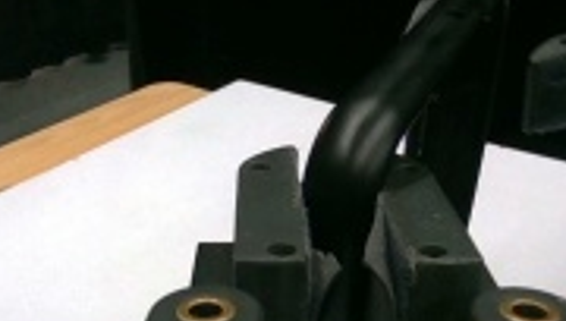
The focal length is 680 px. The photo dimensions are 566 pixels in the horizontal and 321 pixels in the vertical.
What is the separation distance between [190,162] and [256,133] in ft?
0.217

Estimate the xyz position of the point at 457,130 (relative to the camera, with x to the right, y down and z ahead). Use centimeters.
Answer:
(3.5, -0.6, 13.9)

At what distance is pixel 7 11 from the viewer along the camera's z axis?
225.5 cm

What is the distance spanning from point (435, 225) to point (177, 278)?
0.303 metres

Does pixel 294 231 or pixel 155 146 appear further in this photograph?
pixel 155 146

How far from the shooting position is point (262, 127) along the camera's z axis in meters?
0.558

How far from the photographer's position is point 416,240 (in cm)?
8.5

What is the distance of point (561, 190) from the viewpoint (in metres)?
0.472

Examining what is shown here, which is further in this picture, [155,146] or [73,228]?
[155,146]

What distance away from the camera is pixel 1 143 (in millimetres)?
1966

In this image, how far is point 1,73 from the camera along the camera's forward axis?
2.303m

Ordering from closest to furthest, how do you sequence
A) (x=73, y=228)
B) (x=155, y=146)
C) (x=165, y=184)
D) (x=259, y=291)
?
1. (x=259, y=291)
2. (x=73, y=228)
3. (x=165, y=184)
4. (x=155, y=146)

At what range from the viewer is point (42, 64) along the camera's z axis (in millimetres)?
2415

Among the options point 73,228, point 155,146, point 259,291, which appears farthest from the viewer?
point 155,146

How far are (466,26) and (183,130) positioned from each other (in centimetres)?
44.5

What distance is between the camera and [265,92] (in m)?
0.624

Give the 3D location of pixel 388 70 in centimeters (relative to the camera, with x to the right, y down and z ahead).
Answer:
(1.6, -1.3, 10.6)

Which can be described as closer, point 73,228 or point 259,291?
point 259,291

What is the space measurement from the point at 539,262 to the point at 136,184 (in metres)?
0.266

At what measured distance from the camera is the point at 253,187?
0.326ft

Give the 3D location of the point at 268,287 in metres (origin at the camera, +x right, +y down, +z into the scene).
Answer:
(-0.002, 0.016, 0.082)

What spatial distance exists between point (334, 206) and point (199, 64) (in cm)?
149.4
